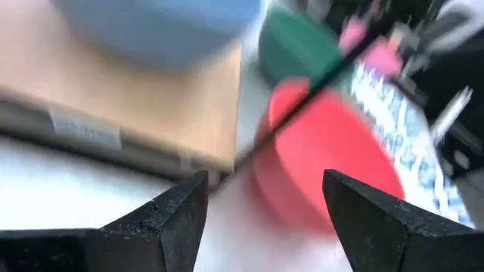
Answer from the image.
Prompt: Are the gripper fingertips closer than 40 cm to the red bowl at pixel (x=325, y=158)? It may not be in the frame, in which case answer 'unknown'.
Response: Yes

